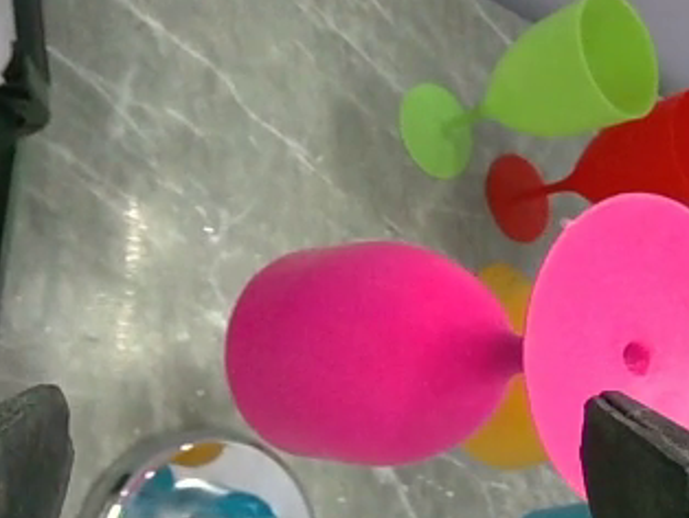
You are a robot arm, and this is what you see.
How far is the surface at (527, 253) away from the surface at (275, 84) in mm?
Answer:
About 260 mm.
Does the camera see the surface at (25, 325) from a shorter distance than the surface at (527, 253)? (yes/no)
Answer:
yes
is the surface at (475, 42) further away than 340 mm from cam
(yes/no)
Answer:
yes
I'm trying to figure out if the surface at (196, 418) or the surface at (477, 62) is closer to the camera. Which?
Answer:
The surface at (196, 418), I think.
